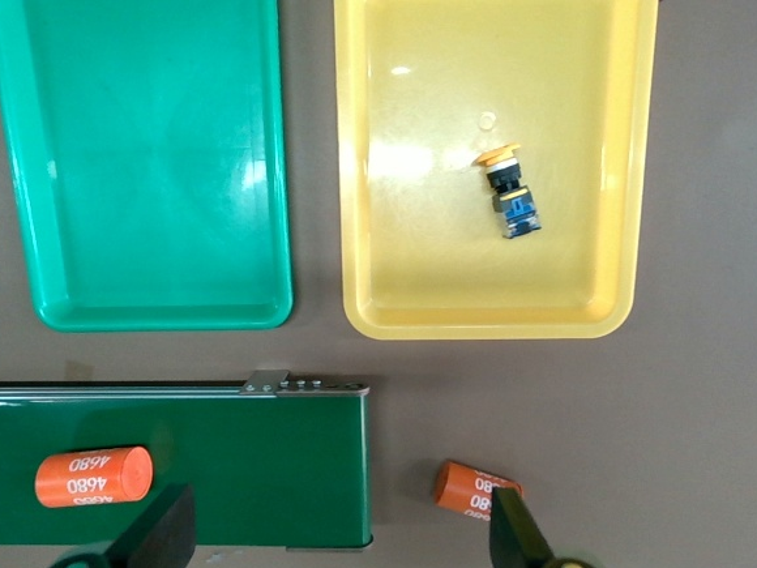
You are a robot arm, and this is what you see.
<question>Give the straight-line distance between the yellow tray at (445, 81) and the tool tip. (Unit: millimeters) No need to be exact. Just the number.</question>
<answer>398</answer>
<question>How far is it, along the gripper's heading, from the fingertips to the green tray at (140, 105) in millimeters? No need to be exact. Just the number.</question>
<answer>328</answer>
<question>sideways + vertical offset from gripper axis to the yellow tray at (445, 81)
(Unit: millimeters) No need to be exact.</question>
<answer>right: 72, then up: 234</answer>
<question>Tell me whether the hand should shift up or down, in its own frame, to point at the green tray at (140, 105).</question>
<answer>up</answer>
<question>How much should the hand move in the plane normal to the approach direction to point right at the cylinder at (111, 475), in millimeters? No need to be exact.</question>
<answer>left: 221, then down: 111</answer>
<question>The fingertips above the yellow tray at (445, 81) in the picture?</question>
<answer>no</answer>
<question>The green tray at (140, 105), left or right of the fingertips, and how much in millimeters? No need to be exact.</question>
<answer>left: 208</answer>
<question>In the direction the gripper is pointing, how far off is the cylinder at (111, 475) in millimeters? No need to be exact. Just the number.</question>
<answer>264</answer>
